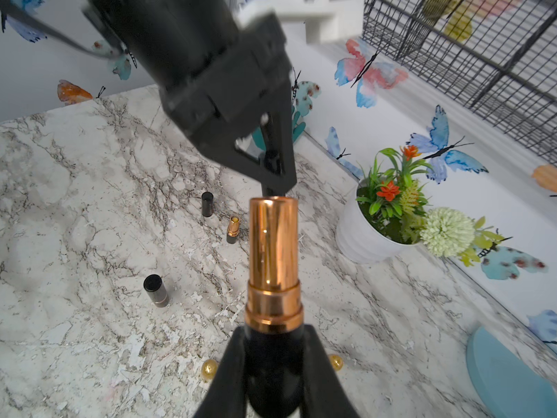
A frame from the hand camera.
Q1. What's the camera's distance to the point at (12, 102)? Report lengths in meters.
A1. 0.448

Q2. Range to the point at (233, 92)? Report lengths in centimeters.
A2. 10.6

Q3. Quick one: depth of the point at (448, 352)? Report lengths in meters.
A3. 0.407

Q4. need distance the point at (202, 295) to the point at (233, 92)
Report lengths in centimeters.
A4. 30.8

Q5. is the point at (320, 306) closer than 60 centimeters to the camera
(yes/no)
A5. Yes

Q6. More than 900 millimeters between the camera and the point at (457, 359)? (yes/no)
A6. No

